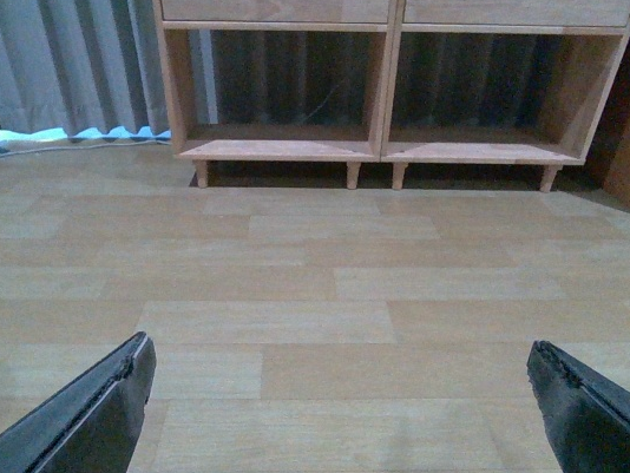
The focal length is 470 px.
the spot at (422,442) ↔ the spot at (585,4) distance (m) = 1.18
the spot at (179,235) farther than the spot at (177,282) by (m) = 0.17
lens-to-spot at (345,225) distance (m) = 1.23
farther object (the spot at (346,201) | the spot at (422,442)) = spot at (346,201)
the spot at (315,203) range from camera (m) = 1.34
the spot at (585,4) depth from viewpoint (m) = 1.24
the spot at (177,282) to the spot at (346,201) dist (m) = 0.57
